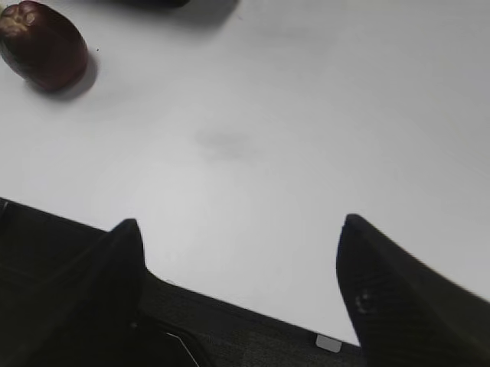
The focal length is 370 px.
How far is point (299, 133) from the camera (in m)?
0.36
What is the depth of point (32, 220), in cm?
121.6
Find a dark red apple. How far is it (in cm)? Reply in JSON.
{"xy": [42, 46], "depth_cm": 34.3}
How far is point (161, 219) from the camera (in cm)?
33.6
